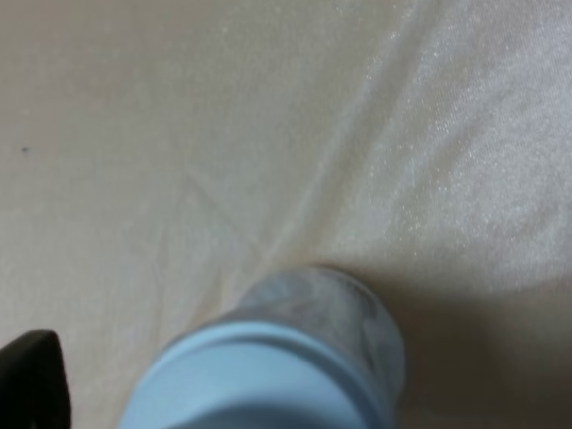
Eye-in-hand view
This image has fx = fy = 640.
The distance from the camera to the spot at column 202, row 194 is 21 centimeters.
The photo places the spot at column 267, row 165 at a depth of 21 centimeters.
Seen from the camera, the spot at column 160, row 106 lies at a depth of 21 centimeters.
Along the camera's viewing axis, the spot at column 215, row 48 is 21 centimeters out.
